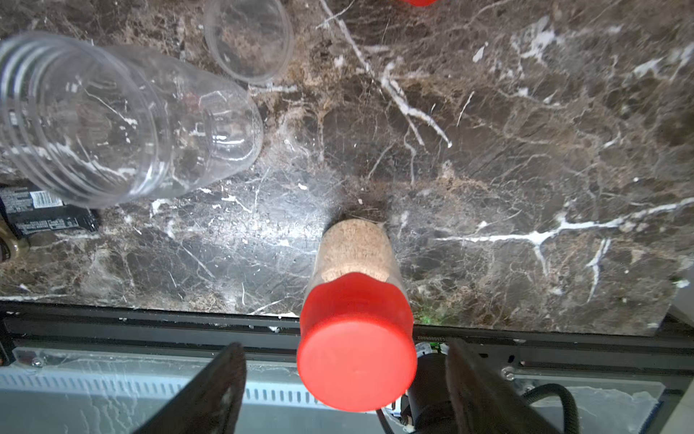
Give me the range from the camera to the point at (492, 34). Reply in plain English.
Answer: In this image, the depth of the point at (492, 34) is roughly 0.193 m.
I need to know: is the point at (329, 98) nearer the camera than the point at (584, 240) is?
Answer: yes
Could you estimate how far the point at (498, 307) is from the camera? Reply in plain English.
Answer: The point at (498, 307) has a depth from the camera of 0.270 m.
Depth to the point at (620, 365), please. Reply in plain English.
Answer: In this image, the depth of the point at (620, 365) is roughly 0.291 m.
Work out how far the point at (329, 98) is from the point at (261, 113). Reply in plain English.
Answer: The distance of the point at (329, 98) from the point at (261, 113) is about 0.062 m.
In this picture, how far from the camera is the point at (261, 113)? Reply in plain English.
Answer: The point at (261, 113) sits 0.215 m from the camera.
